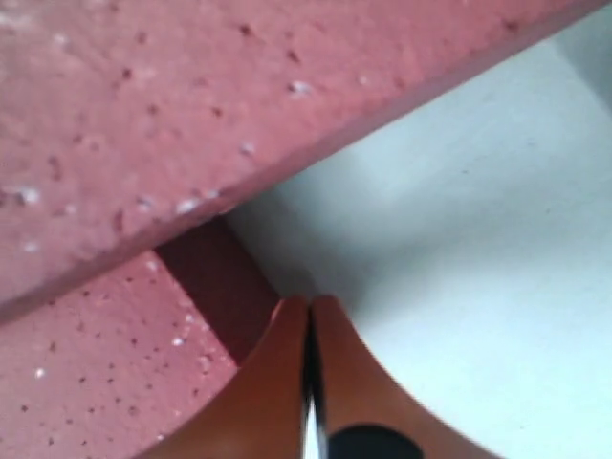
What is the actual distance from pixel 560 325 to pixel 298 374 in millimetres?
102

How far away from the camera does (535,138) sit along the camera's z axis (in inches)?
5.42

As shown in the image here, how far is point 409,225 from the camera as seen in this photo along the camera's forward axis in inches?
5.82

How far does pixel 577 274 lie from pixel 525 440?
57 millimetres

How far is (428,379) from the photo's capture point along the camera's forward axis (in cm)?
15.4

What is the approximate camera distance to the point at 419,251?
0.148m

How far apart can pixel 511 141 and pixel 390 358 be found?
0.078 metres

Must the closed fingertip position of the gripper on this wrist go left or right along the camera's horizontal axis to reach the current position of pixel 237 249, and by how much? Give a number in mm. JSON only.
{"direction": "left", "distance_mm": 24}

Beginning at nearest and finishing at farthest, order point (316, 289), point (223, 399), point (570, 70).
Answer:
1. point (223, 399)
2. point (570, 70)
3. point (316, 289)

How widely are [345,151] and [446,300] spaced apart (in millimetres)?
57

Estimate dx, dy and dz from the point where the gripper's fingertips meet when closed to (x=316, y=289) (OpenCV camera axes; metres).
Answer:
(0.002, -0.005, 0.036)

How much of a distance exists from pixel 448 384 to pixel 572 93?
0.315ft

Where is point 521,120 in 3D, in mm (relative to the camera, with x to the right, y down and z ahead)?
(63, -26, 138)

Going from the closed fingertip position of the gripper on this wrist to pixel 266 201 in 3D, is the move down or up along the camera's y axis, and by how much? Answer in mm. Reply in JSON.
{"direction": "up", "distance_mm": 34}

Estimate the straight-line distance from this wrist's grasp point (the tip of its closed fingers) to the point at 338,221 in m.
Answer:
0.043

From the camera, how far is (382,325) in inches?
6.06

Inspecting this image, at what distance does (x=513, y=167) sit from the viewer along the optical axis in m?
0.140

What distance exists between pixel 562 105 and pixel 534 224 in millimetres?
35

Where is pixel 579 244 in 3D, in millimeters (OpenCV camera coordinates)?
(81, 11, 140)

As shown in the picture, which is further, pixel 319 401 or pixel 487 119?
pixel 487 119

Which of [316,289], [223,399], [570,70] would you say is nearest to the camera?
[223,399]

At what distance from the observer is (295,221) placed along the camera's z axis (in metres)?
0.153

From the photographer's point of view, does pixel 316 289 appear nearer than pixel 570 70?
No

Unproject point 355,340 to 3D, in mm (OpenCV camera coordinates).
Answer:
(10, 26, 92)

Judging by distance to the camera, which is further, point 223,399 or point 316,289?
point 316,289

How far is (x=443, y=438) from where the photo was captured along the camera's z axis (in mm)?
62

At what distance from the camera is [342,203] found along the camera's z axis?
0.150 m
